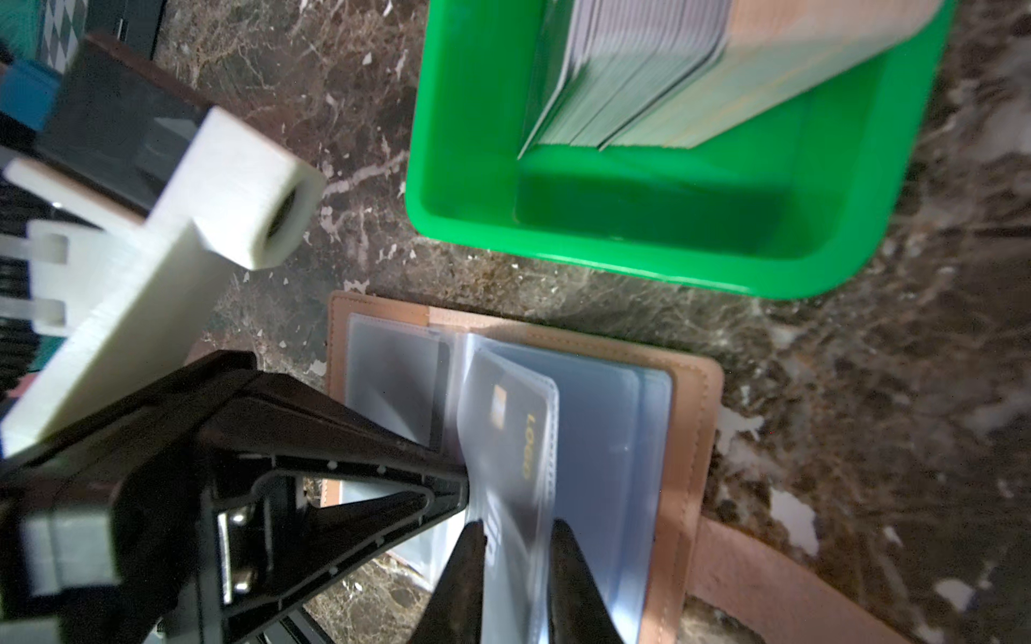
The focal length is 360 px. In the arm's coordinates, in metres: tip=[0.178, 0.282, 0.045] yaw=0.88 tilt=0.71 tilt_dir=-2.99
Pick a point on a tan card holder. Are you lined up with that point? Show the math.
Tan card holder: at (691, 446)
Where the gripper would land if lowered vertically: (512, 536)
Gap right in the picture ≈ 0.041 m
Gap up in the picture ≈ 0.023 m
Picture right, in the arm's axes = (cos(yaw), sin(yaw)) = (cos(0.88), sin(0.88)) = (0.637, 0.771)
Picture up, in the arm's axes = (-sin(yaw), cos(yaw)) = (-0.771, 0.637)
Move = gap right · picture right + gap up · picture up = 0.041 · (0.637, 0.771) + 0.023 · (-0.771, 0.637) = (0.008, 0.046) m
Target = tip + move = (0.178, 0.282) + (0.008, 0.046) = (0.186, 0.328) m
Distance to move = √(0.008² + 0.046²) = 0.047 m
Lined up (within 0.02 m)? 0.047 ≥ 0.02, so no
